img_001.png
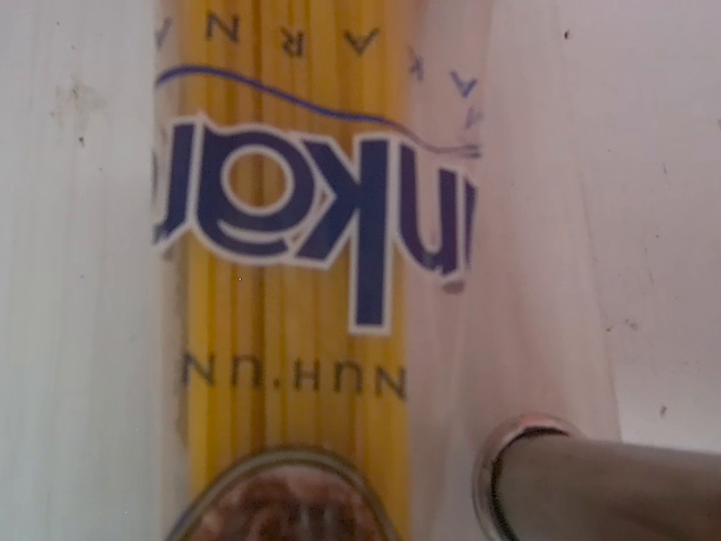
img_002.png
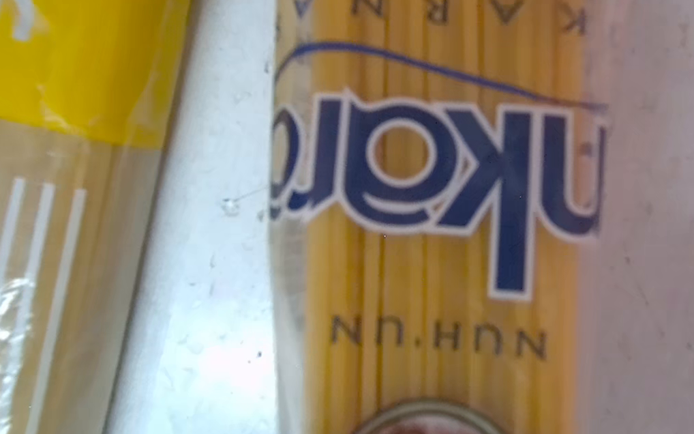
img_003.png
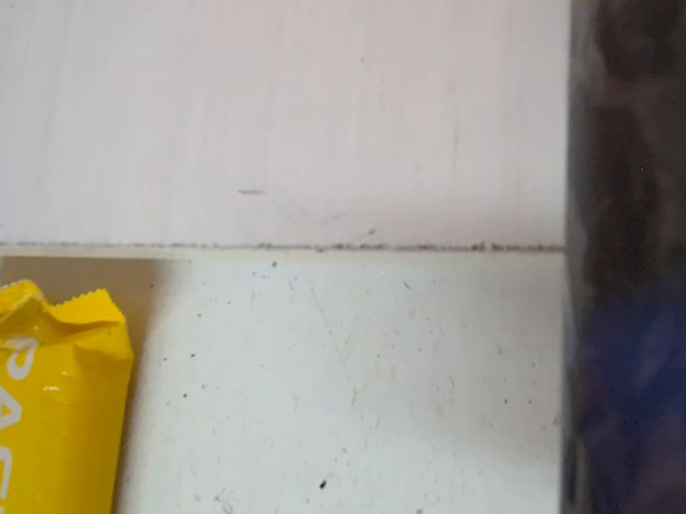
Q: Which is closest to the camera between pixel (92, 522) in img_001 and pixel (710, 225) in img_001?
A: pixel (92, 522) in img_001
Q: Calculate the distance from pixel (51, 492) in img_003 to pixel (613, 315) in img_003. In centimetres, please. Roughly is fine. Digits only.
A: 18
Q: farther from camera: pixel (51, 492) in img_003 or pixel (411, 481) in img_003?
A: pixel (51, 492) in img_003
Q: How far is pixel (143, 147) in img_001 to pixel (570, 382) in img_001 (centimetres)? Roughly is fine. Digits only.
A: 12
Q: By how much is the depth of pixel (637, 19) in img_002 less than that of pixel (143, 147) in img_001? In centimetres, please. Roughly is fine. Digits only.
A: 3
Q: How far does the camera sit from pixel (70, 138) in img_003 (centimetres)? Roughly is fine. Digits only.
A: 15
